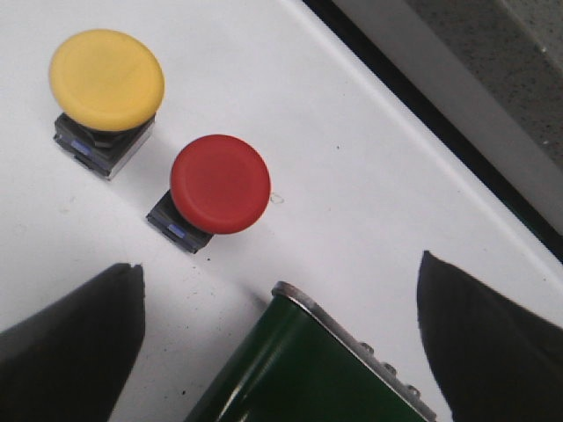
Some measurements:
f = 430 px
Which side of the yellow button near (106, 76) needs a block so the red button near (220, 178) can't slide sideways into it, right or left, from the camera's view? Return JSON.
Answer: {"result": "right"}
Horizontally in the camera view, the space between the red button near (220, 178) and the yellow button near (106, 76) lies on which side of the yellow button near (106, 76), right or left? Return JSON.
Answer: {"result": "right"}
If a horizontal line sweeps up the photo from its bottom edge, which would it touch first, the red button near (220, 178) or the yellow button near (106, 76)? Return JSON.
Answer: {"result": "the red button"}
